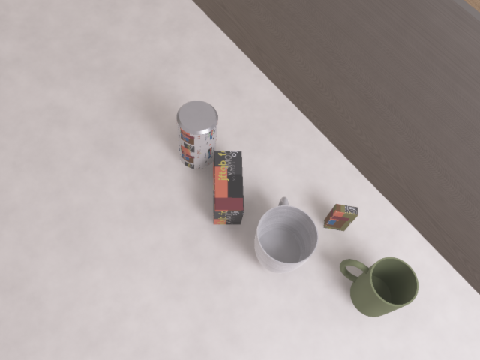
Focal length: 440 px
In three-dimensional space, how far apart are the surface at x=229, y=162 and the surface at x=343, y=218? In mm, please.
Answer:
~208 millimetres
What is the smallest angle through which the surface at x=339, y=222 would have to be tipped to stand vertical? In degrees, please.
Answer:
~0°
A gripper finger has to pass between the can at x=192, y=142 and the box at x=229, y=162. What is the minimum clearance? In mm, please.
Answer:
~7 millimetres
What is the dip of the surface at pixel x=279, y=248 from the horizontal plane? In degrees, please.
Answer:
~0°
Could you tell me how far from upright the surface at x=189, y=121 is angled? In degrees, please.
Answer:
~90°
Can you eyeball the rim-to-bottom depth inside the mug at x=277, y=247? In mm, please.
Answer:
~81 millimetres
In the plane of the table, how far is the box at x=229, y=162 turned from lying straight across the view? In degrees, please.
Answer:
~88°
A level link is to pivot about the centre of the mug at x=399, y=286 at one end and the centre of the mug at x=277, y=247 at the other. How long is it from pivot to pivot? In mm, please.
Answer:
~165 millimetres
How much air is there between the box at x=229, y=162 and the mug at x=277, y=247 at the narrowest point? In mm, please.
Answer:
~31 millimetres
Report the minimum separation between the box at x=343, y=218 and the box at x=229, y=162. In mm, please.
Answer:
~144 millimetres
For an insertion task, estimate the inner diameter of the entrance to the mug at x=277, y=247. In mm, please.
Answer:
~90 millimetres
